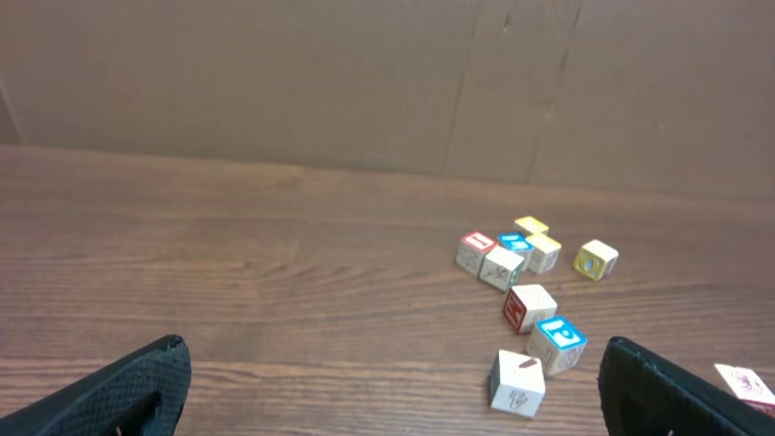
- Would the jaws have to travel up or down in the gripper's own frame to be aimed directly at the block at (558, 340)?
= down
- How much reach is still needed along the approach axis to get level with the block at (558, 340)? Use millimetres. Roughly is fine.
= 157
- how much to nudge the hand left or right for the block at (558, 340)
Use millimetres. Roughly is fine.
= 130 to the right
